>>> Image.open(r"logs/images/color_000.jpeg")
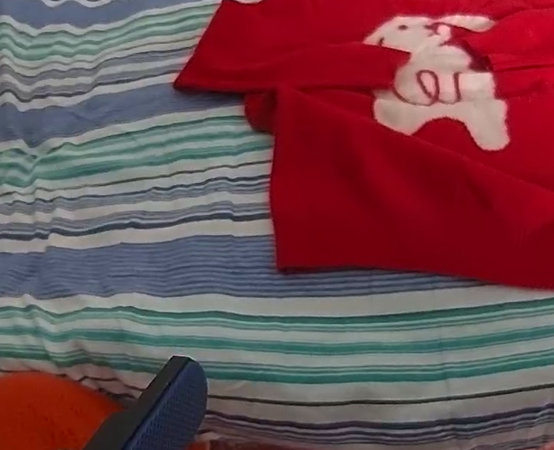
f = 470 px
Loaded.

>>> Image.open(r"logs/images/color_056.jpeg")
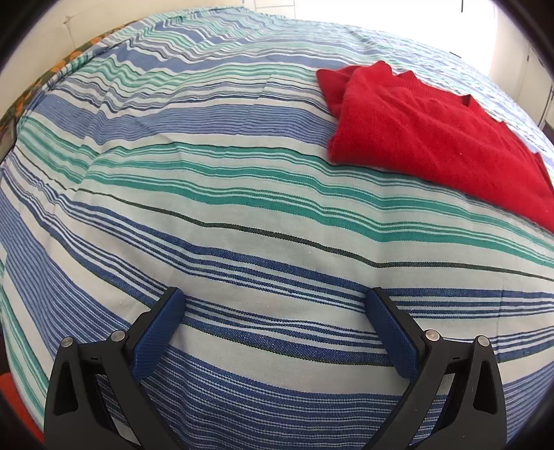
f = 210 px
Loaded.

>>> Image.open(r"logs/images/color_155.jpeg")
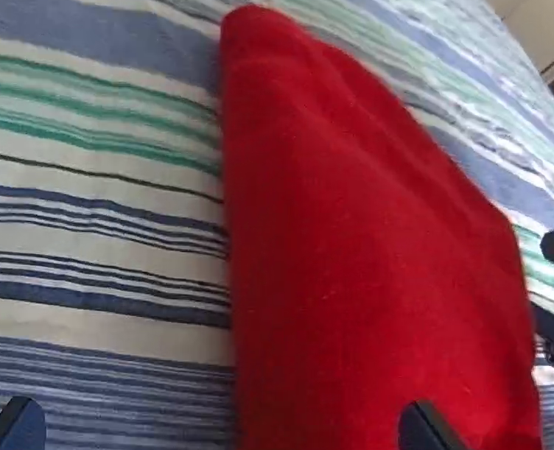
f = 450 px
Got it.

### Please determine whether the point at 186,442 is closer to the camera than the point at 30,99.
Yes

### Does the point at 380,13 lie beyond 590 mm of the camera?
No

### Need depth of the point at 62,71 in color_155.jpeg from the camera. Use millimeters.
About 198 mm.

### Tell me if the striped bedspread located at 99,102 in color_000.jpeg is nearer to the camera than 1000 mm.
Yes

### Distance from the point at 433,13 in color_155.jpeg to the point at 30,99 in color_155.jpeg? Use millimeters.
About 577 mm.

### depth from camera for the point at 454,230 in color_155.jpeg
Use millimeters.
About 251 mm from the camera.

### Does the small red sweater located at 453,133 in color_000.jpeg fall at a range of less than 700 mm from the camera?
Yes

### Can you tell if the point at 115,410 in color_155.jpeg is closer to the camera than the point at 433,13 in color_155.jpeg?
Yes

